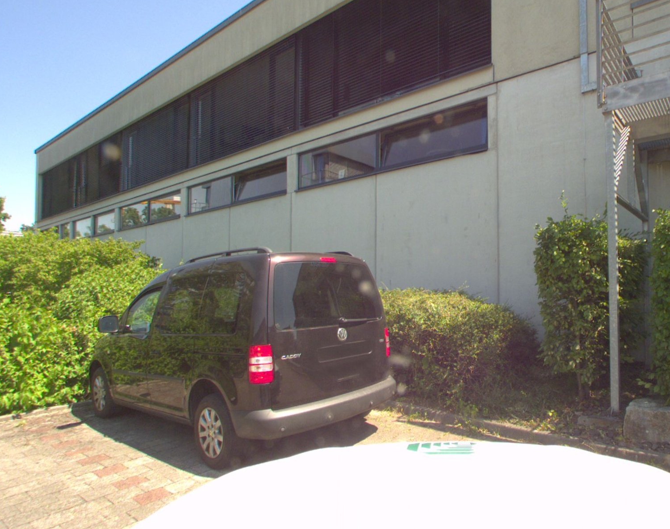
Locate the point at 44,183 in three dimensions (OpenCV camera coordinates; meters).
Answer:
(-15.65, -4.43, 29.01)

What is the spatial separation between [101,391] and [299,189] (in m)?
6.61

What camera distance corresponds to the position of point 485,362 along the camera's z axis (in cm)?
466

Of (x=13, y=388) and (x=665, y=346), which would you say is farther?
(x=13, y=388)

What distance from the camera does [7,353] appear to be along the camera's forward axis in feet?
21.6

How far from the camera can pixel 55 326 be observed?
284 inches

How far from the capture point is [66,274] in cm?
1318

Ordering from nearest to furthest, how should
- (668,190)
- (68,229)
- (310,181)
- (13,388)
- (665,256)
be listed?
(665,256)
(668,190)
(13,388)
(310,181)
(68,229)

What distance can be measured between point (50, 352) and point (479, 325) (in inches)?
224

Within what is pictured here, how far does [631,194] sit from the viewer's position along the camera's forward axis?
4.53m

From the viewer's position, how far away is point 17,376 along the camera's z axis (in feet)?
21.5

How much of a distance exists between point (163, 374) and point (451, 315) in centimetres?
303

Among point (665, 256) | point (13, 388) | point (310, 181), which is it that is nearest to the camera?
point (665, 256)

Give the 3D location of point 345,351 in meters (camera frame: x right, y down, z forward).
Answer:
(0.13, 0.79, 4.00)

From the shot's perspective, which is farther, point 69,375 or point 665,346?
point 69,375

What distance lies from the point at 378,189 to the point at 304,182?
2.91 meters

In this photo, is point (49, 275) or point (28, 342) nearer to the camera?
point (28, 342)

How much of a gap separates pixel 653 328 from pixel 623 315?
3.35 feet

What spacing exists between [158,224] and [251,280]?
14416 mm

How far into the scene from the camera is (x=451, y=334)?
4.90 meters

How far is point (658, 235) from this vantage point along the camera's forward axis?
11.1ft

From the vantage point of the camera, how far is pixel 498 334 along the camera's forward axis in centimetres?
488

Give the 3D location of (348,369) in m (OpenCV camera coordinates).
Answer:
(0.16, 0.95, 3.98)
